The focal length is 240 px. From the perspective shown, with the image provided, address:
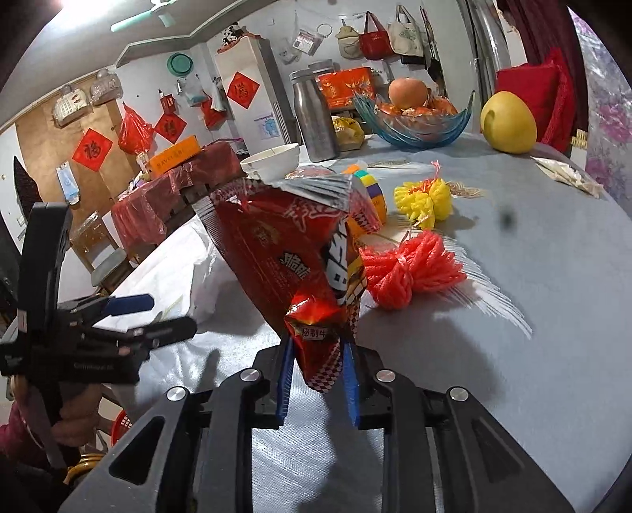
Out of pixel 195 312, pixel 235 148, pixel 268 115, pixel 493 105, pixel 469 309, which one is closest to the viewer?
pixel 469 309

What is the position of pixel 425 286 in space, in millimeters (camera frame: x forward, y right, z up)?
(134, 62, -11)

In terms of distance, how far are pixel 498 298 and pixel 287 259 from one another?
0.423ft

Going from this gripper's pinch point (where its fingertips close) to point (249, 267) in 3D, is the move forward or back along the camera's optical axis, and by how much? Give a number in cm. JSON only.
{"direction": "back", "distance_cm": 3.2}

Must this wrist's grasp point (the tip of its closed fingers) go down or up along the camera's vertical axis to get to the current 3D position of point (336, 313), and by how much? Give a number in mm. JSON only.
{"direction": "up", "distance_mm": 19}

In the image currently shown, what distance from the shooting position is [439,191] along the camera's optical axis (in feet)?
0.580

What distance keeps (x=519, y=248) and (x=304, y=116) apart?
1.397 feet

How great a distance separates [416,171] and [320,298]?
284 millimetres

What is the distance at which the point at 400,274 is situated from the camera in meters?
0.130

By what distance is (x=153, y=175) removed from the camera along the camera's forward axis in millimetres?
1244

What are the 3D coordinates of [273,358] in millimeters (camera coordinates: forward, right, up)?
(87, -17, -34)

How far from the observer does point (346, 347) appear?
0.095 meters

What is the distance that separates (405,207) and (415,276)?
0.084 m

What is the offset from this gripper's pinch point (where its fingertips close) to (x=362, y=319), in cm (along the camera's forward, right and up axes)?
(1.4, 2.5, 0.6)

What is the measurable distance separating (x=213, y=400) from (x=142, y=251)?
202.7cm

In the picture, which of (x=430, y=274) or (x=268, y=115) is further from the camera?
(x=268, y=115)

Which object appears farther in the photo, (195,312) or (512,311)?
(195,312)

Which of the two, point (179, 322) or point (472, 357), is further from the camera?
point (179, 322)

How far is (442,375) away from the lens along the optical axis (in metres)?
0.101

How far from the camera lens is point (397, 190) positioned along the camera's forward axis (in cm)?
19.9

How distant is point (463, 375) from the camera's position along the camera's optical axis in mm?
96

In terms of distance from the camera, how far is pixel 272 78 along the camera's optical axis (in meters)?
1.783

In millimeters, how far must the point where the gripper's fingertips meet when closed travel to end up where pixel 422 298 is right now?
67

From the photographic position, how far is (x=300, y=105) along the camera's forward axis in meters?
0.394

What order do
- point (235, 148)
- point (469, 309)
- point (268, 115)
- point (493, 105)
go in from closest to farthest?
point (469, 309) < point (493, 105) < point (268, 115) < point (235, 148)

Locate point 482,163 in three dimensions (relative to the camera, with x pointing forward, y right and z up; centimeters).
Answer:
(28.0, 24.5, 15.8)

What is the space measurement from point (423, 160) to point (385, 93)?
75.38 inches
